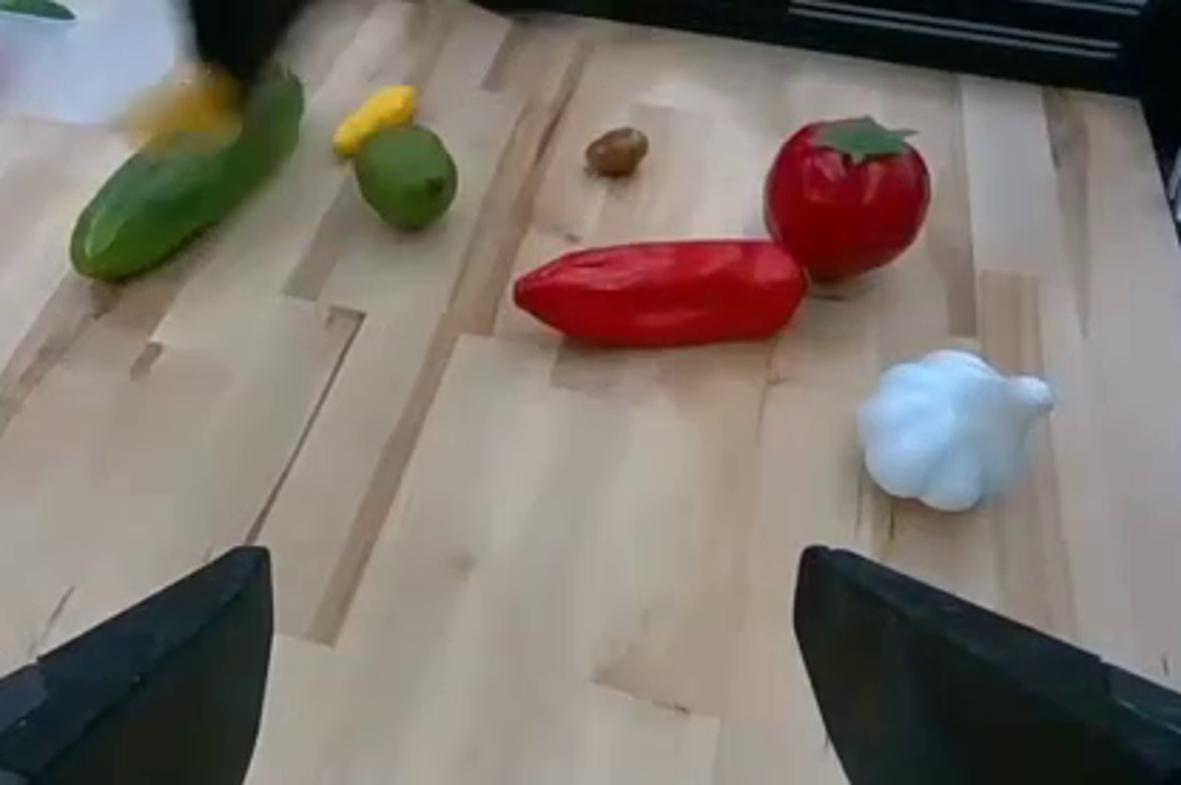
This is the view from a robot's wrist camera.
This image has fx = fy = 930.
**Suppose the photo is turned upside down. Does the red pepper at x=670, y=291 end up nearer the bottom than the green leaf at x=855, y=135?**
no

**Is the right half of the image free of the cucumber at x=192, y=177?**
yes

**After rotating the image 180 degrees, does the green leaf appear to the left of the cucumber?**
yes

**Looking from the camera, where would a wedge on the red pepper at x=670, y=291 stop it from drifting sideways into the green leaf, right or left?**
right

